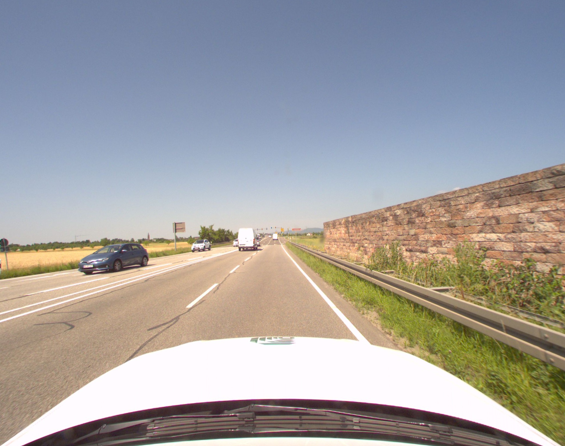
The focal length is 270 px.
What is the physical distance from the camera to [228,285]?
874cm

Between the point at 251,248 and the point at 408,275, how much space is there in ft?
87.7

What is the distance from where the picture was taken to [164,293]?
7.44 meters

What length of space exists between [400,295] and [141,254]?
49.0 feet

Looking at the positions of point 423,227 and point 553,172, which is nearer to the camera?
point 553,172

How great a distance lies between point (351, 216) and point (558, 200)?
855 centimetres

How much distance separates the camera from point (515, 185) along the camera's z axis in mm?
4733

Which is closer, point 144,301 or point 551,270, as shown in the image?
point 551,270

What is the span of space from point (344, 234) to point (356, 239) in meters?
1.77

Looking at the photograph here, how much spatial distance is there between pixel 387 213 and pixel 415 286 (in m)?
5.01

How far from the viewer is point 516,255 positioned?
15.6 feet

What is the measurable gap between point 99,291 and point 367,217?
958 cm

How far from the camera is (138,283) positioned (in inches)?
375

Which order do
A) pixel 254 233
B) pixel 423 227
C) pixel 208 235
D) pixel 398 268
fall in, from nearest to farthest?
1. pixel 398 268
2. pixel 423 227
3. pixel 254 233
4. pixel 208 235

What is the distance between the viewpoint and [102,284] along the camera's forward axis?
9287 millimetres

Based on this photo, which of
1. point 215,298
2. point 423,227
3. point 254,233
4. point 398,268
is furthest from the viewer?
point 254,233

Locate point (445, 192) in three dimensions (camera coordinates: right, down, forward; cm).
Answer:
(367, -67, 639)

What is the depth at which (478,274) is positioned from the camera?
15.5ft

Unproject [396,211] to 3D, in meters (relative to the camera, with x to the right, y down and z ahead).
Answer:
(3.44, -0.33, 8.54)

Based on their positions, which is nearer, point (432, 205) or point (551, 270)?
point (551, 270)

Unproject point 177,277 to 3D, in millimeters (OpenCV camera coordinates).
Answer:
(-4187, 2157, 10519)

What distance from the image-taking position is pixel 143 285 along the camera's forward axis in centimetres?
896

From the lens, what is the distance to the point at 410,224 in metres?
7.81
